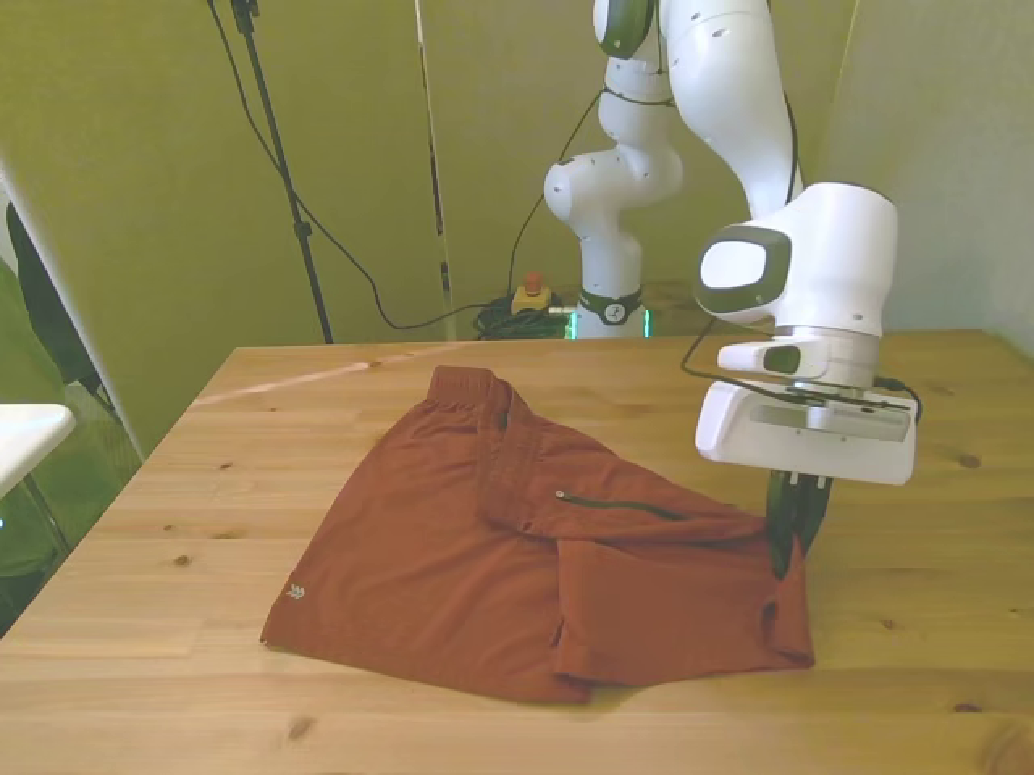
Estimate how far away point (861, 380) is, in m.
0.523
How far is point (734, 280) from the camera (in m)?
0.577
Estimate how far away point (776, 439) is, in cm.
54.4
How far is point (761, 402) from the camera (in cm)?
54.2
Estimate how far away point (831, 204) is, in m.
0.536
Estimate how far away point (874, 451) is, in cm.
55.7
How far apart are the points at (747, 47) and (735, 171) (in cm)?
12.9
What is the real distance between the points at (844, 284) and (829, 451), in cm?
14.3
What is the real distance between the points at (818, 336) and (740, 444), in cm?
11.0
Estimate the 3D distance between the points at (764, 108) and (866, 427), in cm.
33.6
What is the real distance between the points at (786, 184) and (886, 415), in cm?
27.4
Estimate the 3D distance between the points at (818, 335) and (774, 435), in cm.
9.1
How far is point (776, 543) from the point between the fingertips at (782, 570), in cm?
2.8
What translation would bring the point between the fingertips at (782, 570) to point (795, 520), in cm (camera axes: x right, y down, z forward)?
0.6, -4.8, -1.4
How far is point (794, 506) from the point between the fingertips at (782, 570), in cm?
6.3
